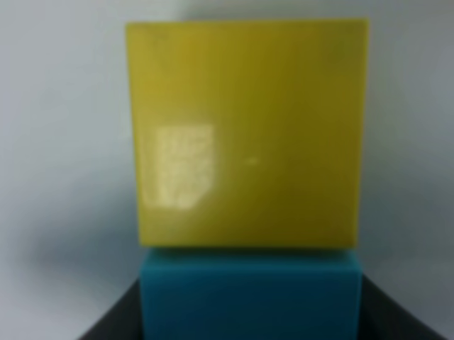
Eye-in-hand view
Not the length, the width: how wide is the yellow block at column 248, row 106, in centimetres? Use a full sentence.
A gripper closing on the yellow block at column 248, row 106 needs an opening of about 4.3 centimetres.
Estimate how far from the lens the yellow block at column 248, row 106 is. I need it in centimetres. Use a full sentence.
The z-distance from the camera to the yellow block at column 248, row 106 is 8.1 centimetres.
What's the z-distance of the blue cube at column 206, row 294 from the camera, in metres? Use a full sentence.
The blue cube at column 206, row 294 has a depth from the camera of 0.085 metres.
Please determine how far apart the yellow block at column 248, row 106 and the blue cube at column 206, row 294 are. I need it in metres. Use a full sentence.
The yellow block at column 248, row 106 and the blue cube at column 206, row 294 sit about 0.038 metres from each other.
